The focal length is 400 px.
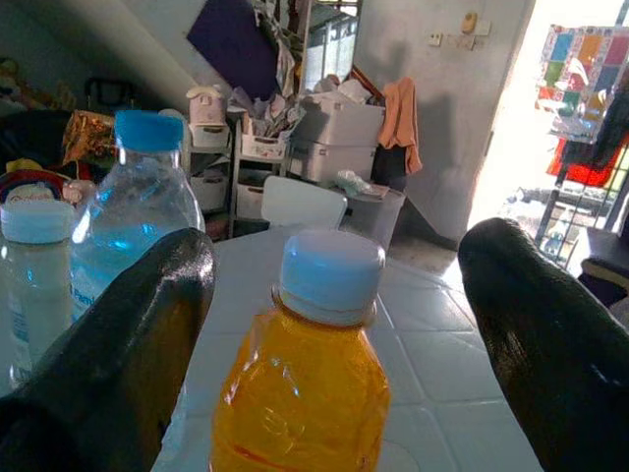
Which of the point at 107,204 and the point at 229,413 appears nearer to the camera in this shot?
the point at 229,413

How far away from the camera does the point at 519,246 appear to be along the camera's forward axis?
0.269ft

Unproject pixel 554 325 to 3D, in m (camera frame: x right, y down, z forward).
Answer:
(0.041, 0.016, 0.067)

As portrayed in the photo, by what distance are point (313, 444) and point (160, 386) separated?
0.169 feet

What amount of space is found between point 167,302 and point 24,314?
243 millimetres

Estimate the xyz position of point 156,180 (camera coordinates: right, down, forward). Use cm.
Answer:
(-7.4, -2.4, 18.8)

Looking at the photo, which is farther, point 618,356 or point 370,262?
point 370,262

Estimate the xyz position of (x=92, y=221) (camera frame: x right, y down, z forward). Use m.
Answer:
(-0.104, -0.004, 0.186)

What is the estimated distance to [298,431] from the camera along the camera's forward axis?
103mm

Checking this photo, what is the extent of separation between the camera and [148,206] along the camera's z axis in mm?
185

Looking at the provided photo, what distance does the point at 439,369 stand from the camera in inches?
15.84

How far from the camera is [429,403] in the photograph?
1.154ft

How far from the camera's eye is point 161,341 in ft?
0.228

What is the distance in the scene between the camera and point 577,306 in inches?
2.64

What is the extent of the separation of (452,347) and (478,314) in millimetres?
386

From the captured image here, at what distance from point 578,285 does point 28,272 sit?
0.953 feet

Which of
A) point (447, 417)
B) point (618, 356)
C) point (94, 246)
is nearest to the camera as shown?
point (618, 356)

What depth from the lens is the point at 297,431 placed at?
10.3 cm

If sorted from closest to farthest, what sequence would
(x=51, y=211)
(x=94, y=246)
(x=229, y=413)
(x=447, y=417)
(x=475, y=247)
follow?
(x=475, y=247)
(x=229, y=413)
(x=94, y=246)
(x=51, y=211)
(x=447, y=417)

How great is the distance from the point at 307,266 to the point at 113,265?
0.130m

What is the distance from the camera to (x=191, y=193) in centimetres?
20.1

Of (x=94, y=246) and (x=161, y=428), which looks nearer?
(x=161, y=428)

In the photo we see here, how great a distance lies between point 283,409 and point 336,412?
0.014m
